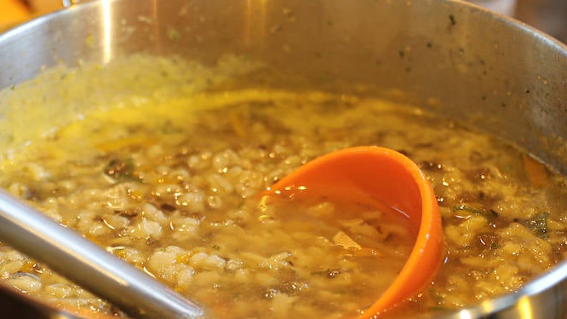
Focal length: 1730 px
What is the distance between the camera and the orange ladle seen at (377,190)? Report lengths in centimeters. ~69.3 centimeters
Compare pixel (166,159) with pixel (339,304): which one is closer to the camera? pixel (339,304)
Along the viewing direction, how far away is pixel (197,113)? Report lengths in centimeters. ~78.3 centimeters
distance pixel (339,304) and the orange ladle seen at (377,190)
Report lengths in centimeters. ~7.3 centimeters
